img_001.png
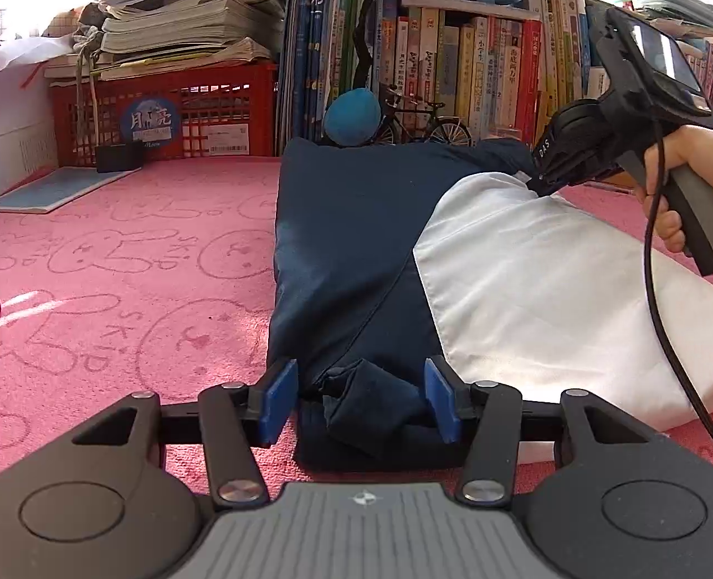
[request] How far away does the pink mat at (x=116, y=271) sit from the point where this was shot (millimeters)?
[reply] About 243 millimetres.
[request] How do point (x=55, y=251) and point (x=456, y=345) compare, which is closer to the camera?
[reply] Point (x=456, y=345).
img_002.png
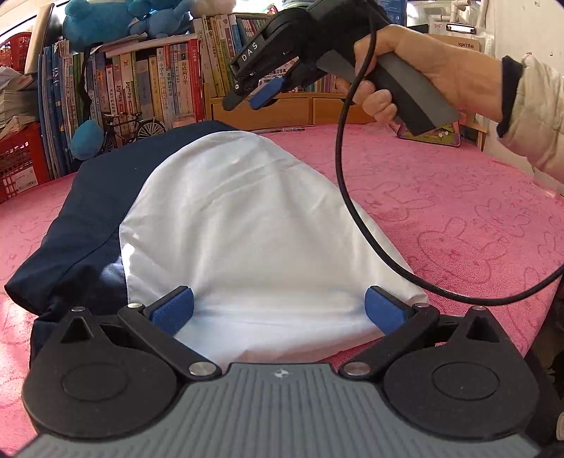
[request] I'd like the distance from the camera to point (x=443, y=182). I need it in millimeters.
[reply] About 336 millimetres.
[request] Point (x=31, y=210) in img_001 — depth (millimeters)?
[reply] About 343 millimetres.
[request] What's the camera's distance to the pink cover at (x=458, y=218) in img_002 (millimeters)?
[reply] About 245 millimetres.
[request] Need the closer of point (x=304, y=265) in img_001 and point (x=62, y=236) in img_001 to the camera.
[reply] Point (x=304, y=265) in img_001.
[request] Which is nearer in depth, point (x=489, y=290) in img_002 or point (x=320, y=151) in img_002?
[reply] Point (x=489, y=290) in img_002.
